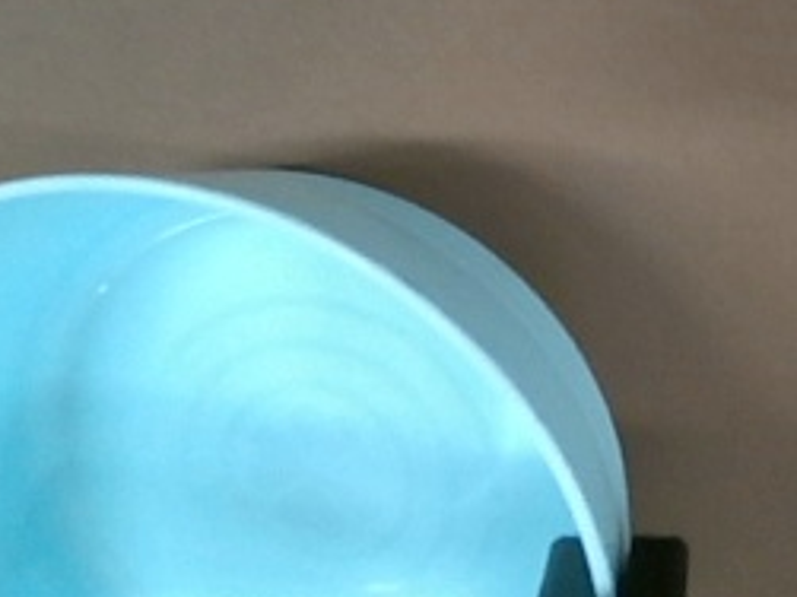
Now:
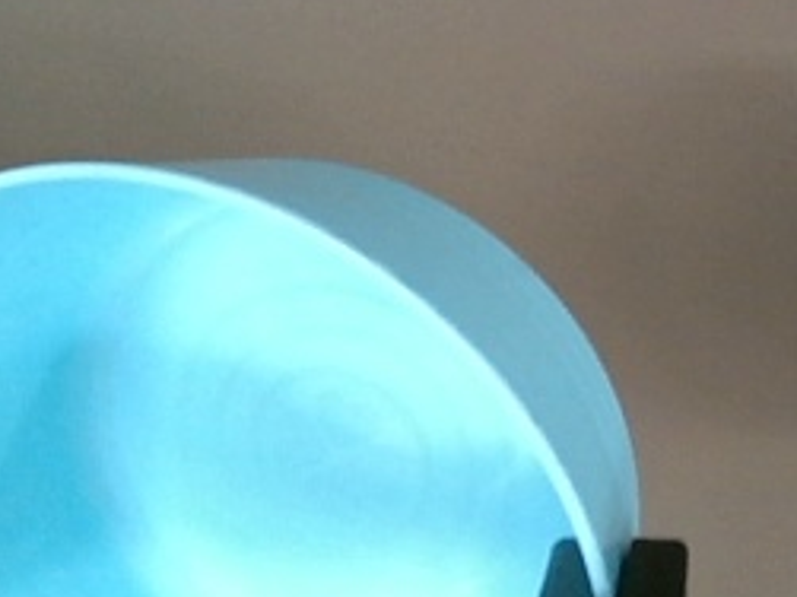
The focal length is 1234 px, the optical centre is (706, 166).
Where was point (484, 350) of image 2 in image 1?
moved
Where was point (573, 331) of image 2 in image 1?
moved
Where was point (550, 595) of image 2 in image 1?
on the gripper
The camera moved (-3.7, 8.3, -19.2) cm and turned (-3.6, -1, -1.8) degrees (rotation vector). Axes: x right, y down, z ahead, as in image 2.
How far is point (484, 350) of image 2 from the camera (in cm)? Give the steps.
In image 1: it moved, so can't triangulate
Estimated depth ≈ 13.9 cm
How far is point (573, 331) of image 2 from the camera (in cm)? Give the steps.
In image 1: it moved, so can't triangulate
Estimated depth ≈ 17.1 cm
